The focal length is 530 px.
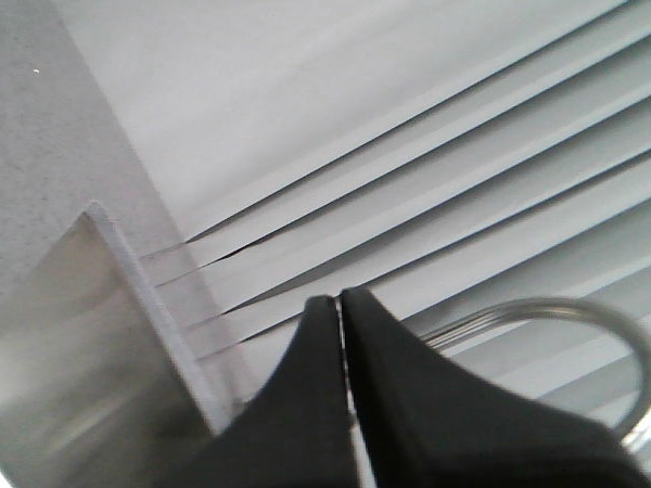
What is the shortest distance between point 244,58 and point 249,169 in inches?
5.01

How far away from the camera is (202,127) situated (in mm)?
610

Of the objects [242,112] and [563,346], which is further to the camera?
[563,346]

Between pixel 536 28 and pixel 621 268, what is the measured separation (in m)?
0.33

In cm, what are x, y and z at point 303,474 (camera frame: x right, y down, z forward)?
(-0.2, 2.3, 5.3)

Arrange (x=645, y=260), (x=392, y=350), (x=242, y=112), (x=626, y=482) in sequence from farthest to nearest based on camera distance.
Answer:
(x=645, y=260), (x=242, y=112), (x=392, y=350), (x=626, y=482)

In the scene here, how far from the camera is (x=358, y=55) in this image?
24.52 inches

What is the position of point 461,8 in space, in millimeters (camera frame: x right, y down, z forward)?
(158, -274, 622)

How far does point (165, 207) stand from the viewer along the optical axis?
23.81 inches

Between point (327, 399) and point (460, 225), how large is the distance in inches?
25.38

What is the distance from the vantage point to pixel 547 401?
75.3 cm

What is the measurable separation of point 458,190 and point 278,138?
0.23 m

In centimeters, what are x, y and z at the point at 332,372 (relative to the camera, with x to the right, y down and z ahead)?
(0.1, 2.0, 8.3)

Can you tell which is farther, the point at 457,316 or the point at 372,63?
the point at 457,316

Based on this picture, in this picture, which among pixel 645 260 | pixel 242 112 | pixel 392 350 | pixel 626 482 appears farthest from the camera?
pixel 645 260

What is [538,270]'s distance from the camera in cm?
71.8

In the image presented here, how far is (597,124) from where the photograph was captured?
66.8cm

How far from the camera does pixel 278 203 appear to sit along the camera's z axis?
2.157ft

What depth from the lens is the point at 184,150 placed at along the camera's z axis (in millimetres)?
612

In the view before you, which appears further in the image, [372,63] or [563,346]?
[563,346]

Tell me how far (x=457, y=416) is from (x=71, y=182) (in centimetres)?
36.8

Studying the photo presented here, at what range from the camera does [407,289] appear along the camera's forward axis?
2.338 feet

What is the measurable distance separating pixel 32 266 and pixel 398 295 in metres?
0.50
